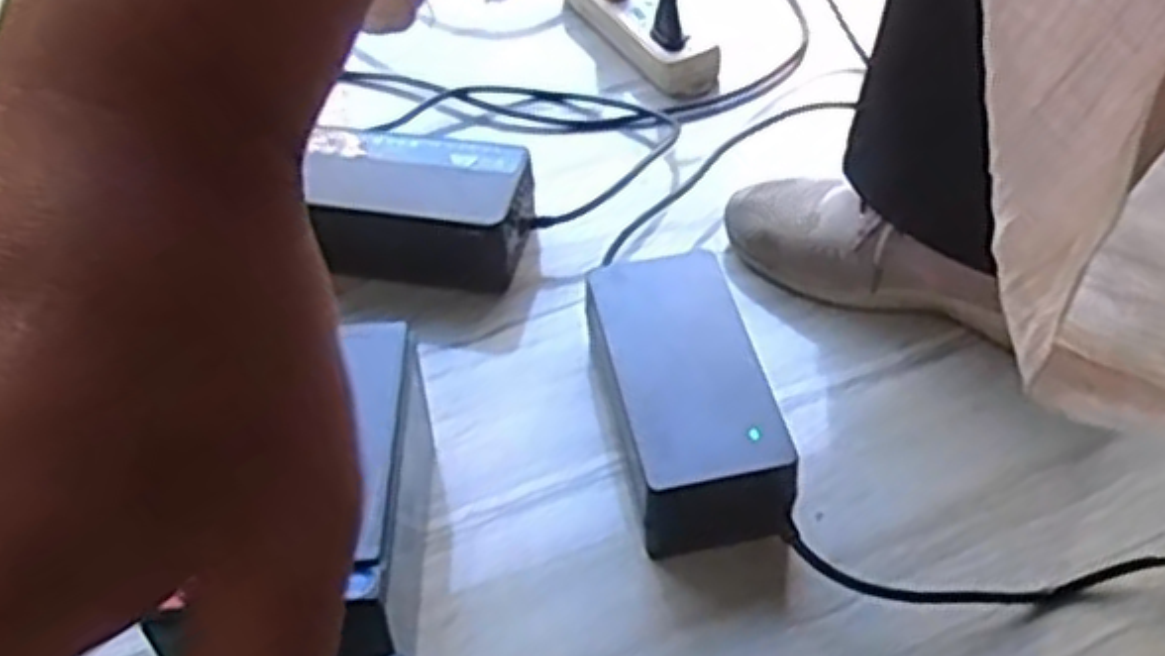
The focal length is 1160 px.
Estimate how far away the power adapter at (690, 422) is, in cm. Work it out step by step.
Endpoints: (655, 257), (732, 544)
Real size ≈ 15.8 cm
Apparent size = √((732 - 655)² + (544 - 257)²) = 297 px
Distance = focal length × real size / apparent size = 1160 × 15.8 / 297 = 61.7 cm
